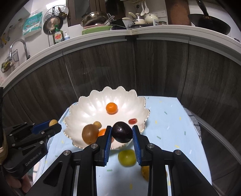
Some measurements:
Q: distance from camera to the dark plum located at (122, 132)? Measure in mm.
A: 107 millimeters
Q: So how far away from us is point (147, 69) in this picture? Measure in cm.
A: 53.2 centimeters
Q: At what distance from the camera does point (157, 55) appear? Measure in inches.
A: 16.4 inches
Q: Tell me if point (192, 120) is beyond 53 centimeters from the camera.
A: no
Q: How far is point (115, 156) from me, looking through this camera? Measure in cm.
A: 23.0 centimeters
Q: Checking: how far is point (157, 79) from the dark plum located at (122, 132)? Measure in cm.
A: 47.2 centimeters
